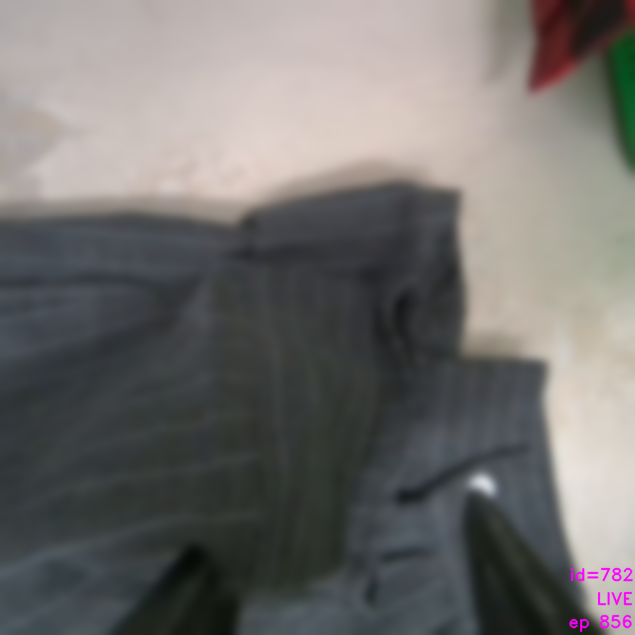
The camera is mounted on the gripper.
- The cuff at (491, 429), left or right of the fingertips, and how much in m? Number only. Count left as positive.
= -0.060
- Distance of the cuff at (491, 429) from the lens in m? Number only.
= 0.158
